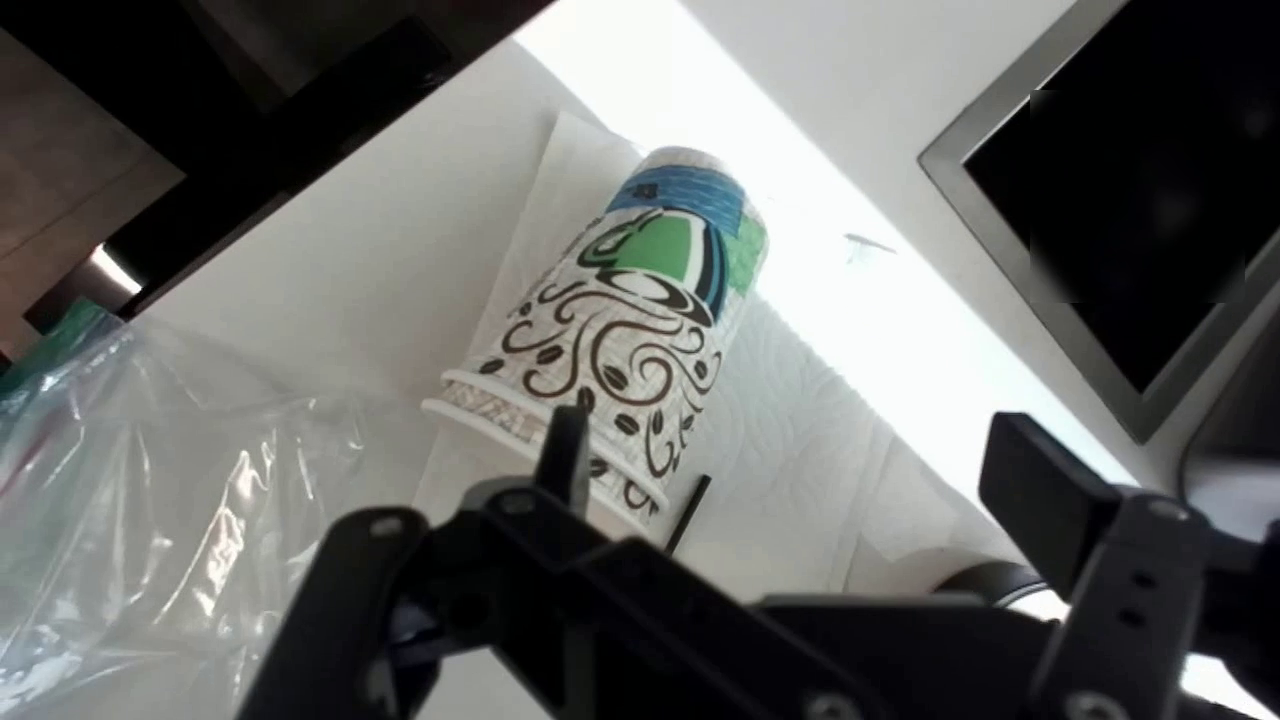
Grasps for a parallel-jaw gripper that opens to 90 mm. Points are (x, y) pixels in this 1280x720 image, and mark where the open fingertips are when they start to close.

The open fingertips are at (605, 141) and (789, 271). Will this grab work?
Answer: No

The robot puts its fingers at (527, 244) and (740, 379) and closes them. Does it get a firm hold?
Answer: Yes

